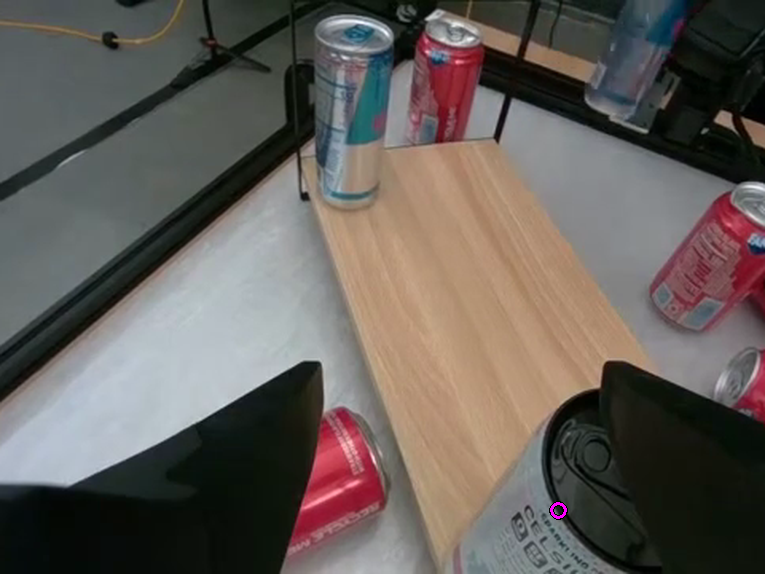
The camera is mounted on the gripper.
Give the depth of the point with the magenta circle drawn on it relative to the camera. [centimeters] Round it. around 14 cm
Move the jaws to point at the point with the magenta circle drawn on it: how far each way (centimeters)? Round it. right: 3 cm, down: 5 cm
